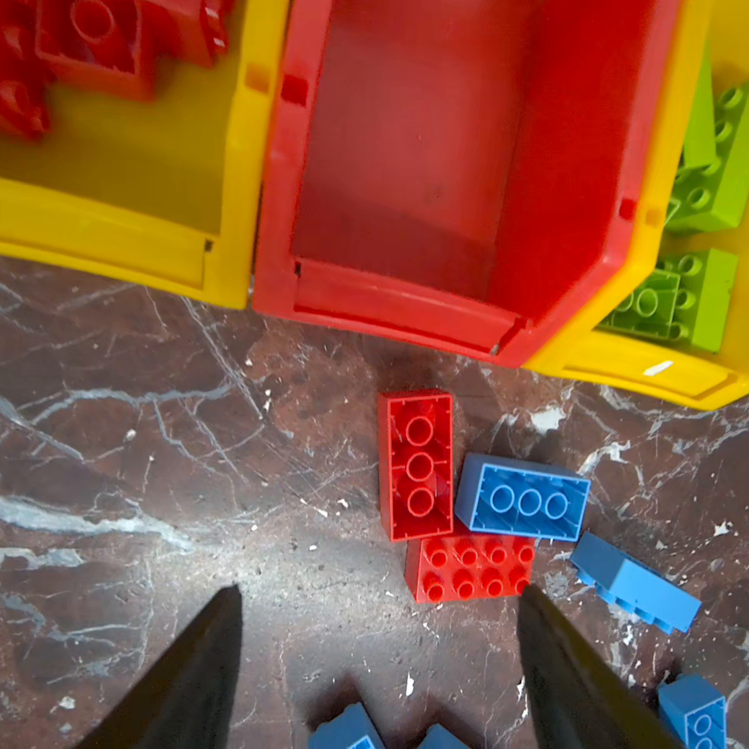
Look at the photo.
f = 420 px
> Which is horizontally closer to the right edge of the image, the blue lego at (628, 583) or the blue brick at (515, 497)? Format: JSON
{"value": "the blue lego"}
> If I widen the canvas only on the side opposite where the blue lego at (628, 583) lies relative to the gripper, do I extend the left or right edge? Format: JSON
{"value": "left"}
